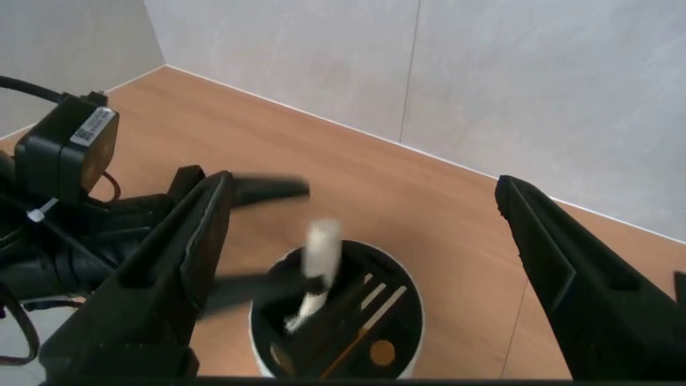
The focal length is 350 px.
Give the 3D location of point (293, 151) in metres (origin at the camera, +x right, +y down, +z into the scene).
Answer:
(-0.110, -0.095, 0.799)

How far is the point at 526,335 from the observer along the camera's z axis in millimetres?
487

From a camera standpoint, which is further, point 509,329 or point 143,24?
point 143,24

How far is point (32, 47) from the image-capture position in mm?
774

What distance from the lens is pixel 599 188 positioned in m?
0.579

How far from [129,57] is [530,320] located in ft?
3.640

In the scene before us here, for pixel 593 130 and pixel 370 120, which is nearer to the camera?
pixel 593 130

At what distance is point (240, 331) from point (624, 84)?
2.077ft

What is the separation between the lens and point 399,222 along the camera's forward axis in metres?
0.647

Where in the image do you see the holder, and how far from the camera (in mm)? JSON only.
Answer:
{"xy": [340, 321], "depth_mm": 294}

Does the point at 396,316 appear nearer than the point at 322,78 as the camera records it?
Yes

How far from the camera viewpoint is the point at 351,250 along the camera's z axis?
1.125 feet

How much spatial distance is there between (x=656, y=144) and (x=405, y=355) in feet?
1.650

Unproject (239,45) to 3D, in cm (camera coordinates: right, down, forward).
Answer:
(-24.6, -35.7, 84.0)

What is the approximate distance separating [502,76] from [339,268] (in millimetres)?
430

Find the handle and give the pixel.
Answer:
(319, 248)

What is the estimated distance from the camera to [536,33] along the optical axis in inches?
19.51

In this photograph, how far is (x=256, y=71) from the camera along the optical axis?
863 mm

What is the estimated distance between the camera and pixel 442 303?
0.522 metres
